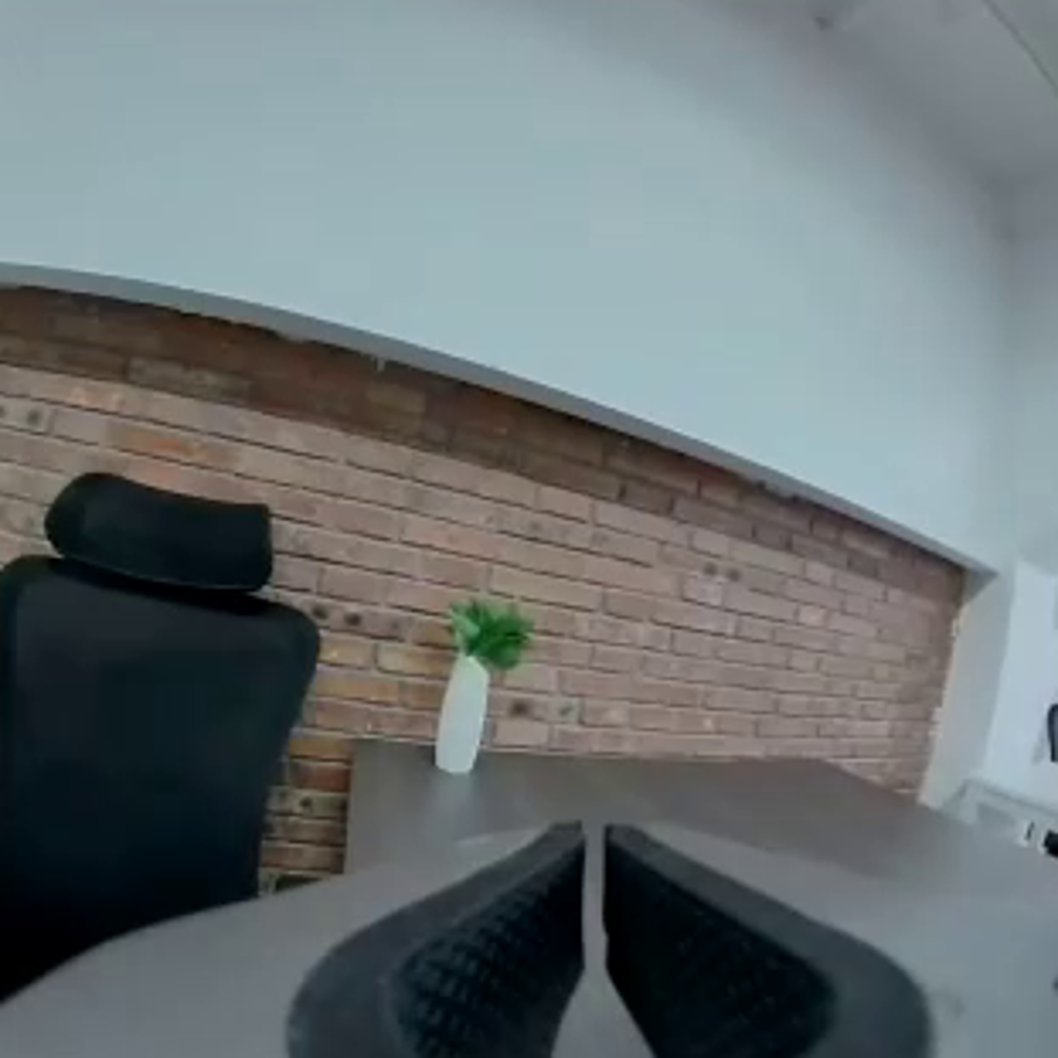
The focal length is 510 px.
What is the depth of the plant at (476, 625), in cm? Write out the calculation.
Real span ~ 14.0 cm
Endpoints: (450, 612), (526, 650)
Span in the image = sqrt((526 - 450)**2 + (650 - 612)**2) = 85 px
Depth = focal length * real span / span in the image = 510 * 14.0 / 85 = 84.0 cm
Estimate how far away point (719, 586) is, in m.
1.175
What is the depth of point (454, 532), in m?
0.940
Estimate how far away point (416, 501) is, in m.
0.912
